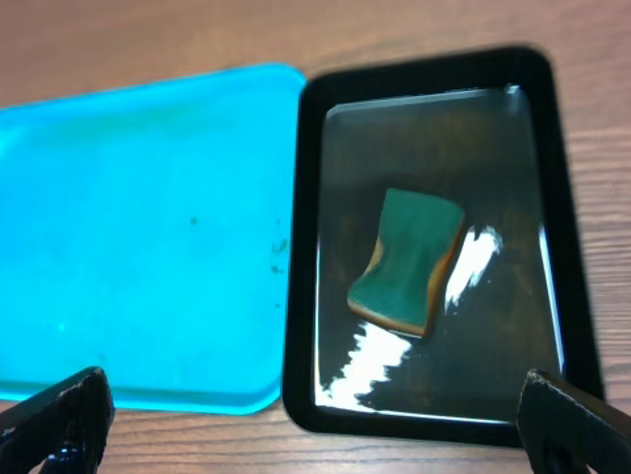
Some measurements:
Say how far the point at (44, 340) is from the point at (151, 158). (Unit: centimetres) Format: JSON Answer: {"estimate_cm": 19.5}
Give me the depth of the point at (175, 373). (Unit: centimetres) Format: JSON Answer: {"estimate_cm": 34.1}
Length of the straight line joining the point at (523, 153) and the point at (175, 373)? (Unit: centimetres) Format: JSON Answer: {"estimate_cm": 32.1}
Looking at this photo, what's the depth of the point at (151, 158)? (Unit: centimetres) Format: JSON Answer: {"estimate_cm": 41.9}
